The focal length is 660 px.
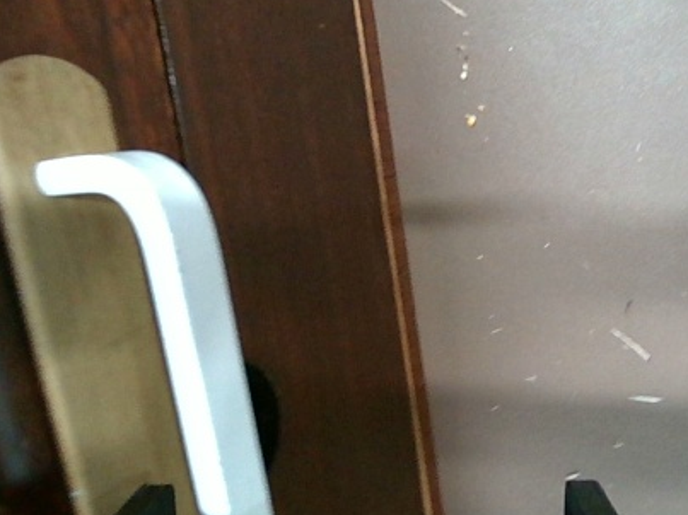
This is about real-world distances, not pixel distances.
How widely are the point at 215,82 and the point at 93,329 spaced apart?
0.259ft

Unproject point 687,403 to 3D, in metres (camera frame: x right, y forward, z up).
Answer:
(0.125, 0.230, -0.054)

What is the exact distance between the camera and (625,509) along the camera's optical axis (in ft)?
0.83

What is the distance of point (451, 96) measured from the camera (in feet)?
0.82

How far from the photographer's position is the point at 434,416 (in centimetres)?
28.8

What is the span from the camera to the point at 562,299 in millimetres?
246

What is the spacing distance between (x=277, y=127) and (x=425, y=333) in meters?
0.12

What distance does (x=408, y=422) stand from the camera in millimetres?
278

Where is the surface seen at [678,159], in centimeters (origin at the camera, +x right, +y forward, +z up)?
(11.3, 21.3, 3.3)

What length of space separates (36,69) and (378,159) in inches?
5.66

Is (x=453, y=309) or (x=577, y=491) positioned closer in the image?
(x=577, y=491)

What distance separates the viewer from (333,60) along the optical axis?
0.24m

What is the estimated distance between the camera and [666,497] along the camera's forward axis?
242 mm

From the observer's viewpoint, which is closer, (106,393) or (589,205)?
(106,393)

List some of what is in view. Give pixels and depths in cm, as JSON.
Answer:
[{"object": "brass plate", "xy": [52, 336], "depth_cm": 14.0}, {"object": "white bar handle", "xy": [186, 386], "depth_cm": 13.1}]

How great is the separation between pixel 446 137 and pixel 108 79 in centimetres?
13.6

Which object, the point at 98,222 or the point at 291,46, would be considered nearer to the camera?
the point at 98,222

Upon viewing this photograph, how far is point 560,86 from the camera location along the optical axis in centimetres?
22.8
